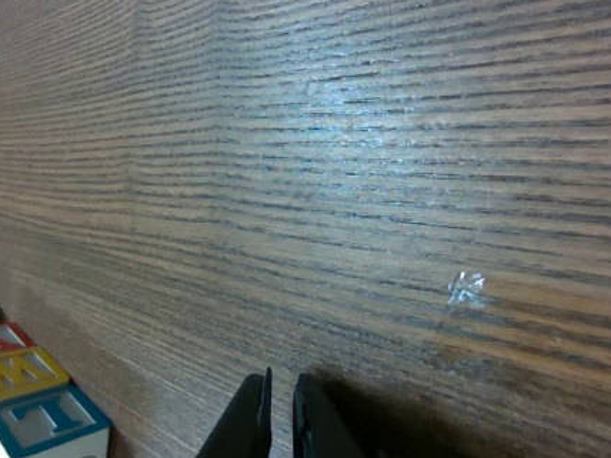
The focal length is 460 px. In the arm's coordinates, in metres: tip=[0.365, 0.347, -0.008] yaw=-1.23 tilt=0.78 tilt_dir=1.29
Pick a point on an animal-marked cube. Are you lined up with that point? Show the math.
Animal-marked cube: pixel (46, 438)
Where the gripper would land if lowered vertically: (302, 387)
Error right in the image ~ -0.084 m
Error up in the image ~ -0.031 m
Image right, in the arm's axes = (cos(yaw), sin(yaw)) = (cos(-1.23), sin(-1.23)) = (0.334, -0.942)
Image up, in the arm's axes = (-sin(yaw), cos(yaw)) = (0.942, 0.334)
Move = error right * image right + error up * image up = -0.084 * (0.334, -0.942) + (-0.031) * (0.942, 0.334) = (-0.057, 0.069) m
Goal = tip + move = (0.365, 0.347) + (-0.057, 0.069) = (0.308, 0.416) m
Distance to move = sqrt((-0.057)**2 + 0.069**2) = 0.089 m
Lined up (within 0.02 m)? 0.089 >= 0.02, so no
